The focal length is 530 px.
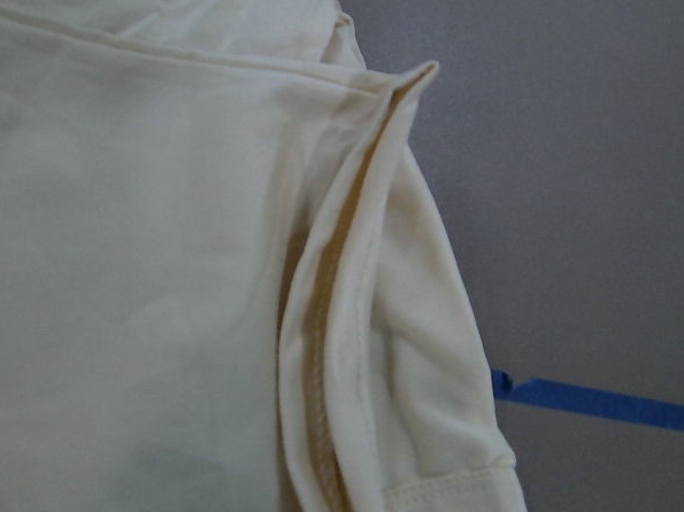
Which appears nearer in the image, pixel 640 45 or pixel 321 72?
pixel 321 72

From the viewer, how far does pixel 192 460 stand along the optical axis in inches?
5.93

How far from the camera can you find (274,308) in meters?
0.16

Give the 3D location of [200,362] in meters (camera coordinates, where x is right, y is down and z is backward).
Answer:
(-0.041, 0.031, -0.154)

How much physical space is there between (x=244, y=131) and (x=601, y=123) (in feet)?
0.51

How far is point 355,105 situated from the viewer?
183 mm

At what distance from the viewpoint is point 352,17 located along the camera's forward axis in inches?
8.09

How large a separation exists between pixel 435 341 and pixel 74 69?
0.473 ft

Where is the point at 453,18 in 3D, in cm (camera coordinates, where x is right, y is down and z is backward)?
(4.6, -9.8, -21.8)

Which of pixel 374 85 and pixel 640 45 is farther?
pixel 640 45

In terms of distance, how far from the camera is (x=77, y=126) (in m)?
0.17

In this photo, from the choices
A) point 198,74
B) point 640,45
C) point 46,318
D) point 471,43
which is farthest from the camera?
point 640,45

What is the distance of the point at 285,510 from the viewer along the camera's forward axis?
0.16 meters

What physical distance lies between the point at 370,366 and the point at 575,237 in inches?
4.06

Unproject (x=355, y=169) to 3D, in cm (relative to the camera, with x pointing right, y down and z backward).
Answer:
(0.5, -2.8, -17.4)

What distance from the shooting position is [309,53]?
7.31 inches

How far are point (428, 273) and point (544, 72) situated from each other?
0.370ft

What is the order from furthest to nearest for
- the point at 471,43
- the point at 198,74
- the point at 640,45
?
the point at 640,45 → the point at 471,43 → the point at 198,74

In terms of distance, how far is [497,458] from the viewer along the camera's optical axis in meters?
0.17

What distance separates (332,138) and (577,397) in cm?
13.1

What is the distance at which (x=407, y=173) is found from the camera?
0.590 feet

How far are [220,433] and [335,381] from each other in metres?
0.04

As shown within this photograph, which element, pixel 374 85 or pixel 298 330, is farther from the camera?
pixel 374 85
